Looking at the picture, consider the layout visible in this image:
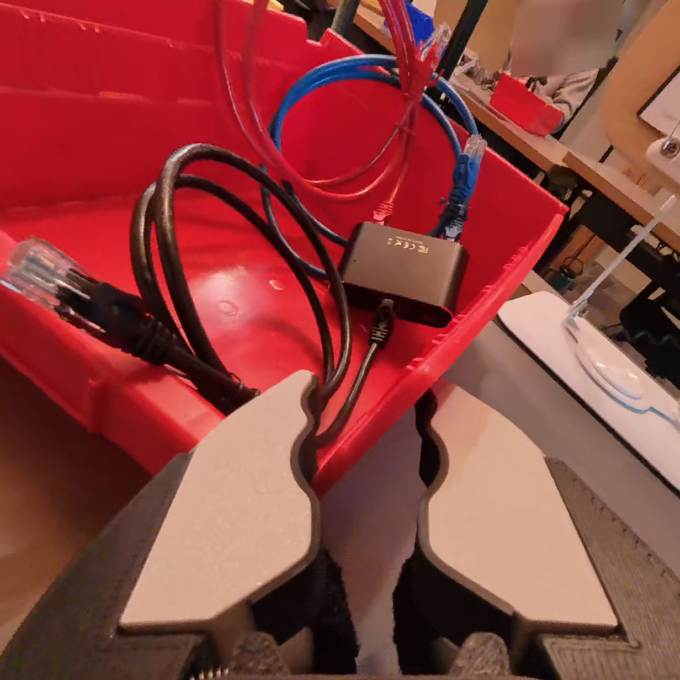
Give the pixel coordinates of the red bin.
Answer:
[70,117]

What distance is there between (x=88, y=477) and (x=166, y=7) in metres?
0.214

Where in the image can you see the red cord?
(242, 48)

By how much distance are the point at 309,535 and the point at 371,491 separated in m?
0.126

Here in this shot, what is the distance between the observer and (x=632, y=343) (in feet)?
4.705

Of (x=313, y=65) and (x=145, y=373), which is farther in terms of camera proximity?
(x=313, y=65)

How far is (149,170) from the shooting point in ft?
0.877

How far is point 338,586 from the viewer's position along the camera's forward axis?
0.150 meters

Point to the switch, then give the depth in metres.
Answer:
[402,272], 0.236 metres

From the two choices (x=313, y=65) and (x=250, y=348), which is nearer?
(x=250, y=348)

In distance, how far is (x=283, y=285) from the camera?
10.65 inches

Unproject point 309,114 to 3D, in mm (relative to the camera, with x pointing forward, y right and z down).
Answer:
(347, -20, -154)

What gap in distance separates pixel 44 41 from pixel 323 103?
0.180m

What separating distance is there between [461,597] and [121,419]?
98mm

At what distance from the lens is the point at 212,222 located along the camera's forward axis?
0.284m

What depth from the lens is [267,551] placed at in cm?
6.9

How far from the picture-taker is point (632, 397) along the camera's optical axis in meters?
0.377

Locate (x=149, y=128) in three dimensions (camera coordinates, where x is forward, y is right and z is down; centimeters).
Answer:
(25.6, -9.6, -10.4)

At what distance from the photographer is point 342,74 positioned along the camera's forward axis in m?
0.290
